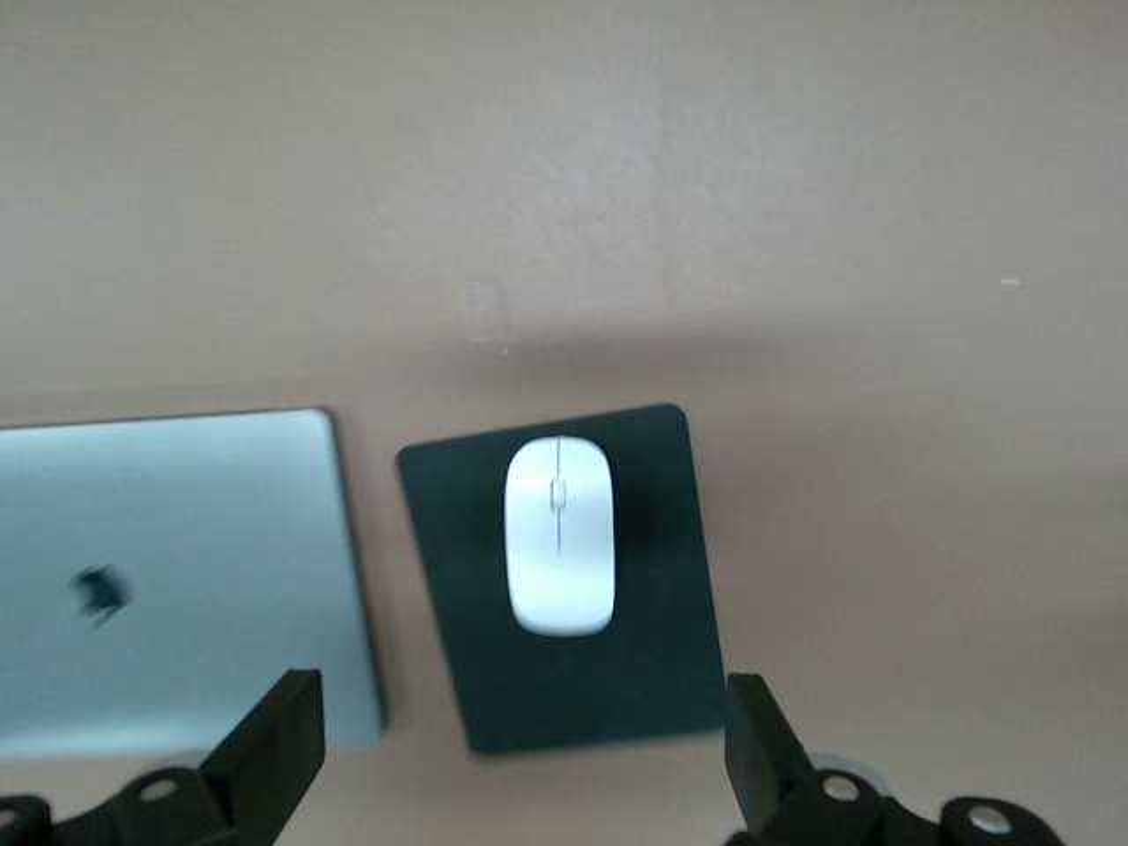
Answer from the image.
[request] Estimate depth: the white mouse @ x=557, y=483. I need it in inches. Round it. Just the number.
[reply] 14
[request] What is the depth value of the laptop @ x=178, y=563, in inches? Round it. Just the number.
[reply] 15
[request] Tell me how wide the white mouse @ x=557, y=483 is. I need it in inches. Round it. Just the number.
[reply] 2
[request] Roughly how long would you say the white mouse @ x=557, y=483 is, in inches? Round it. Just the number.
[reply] 4
